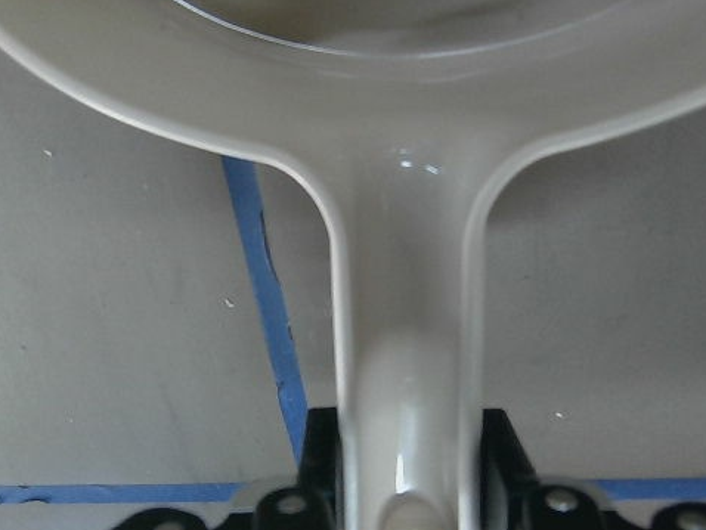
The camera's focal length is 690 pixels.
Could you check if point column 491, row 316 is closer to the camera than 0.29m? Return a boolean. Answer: True
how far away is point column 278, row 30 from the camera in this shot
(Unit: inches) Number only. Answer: 7.3
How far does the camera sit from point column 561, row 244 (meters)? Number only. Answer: 0.215
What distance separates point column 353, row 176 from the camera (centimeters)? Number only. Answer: 15.0
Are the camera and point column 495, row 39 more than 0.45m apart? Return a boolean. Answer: False
